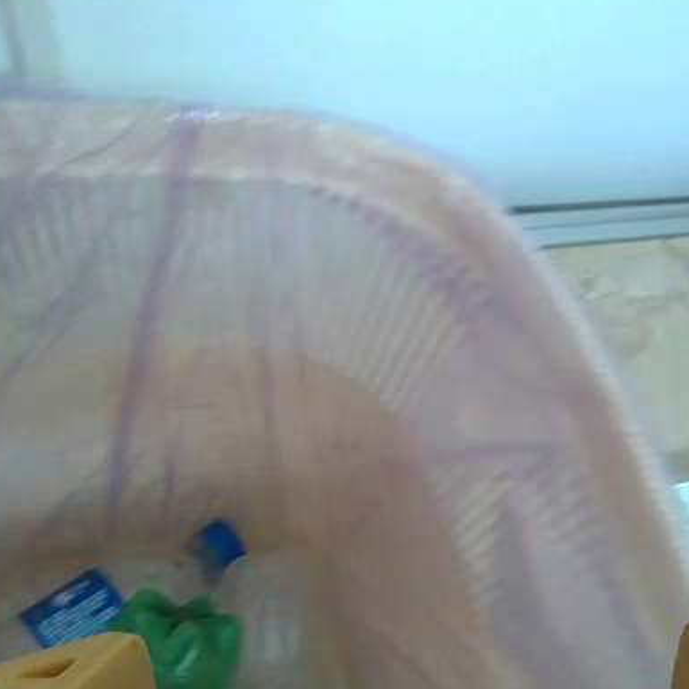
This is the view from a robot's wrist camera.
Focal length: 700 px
**Question:** If the next step is backing off from the green bottle at [185, 684], which way, left or right in the camera image, should the gripper head?
A) left
B) right
**Answer:** B)

**Question:** If the right side of the image is trimmed away right up to the gripper, is the green bottle at [185, 684] removed?
A) yes
B) no
**Answer:** B)

